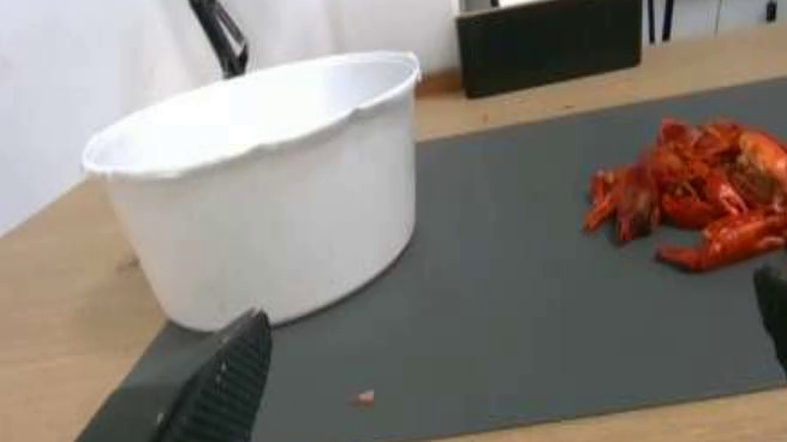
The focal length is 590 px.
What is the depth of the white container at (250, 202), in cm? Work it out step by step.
Real span ≈ 18.9 cm
Edge pixels: (127, 239), (415, 153)
Apparent span = √((415 − 127)² + (239 − 153)²) = 301 px
Depth = focal length × real span / apparent span = 590 × 18.9 / 301 = 37.0 cm
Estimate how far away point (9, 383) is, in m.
0.376
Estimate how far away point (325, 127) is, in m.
0.338
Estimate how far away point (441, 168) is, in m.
0.556
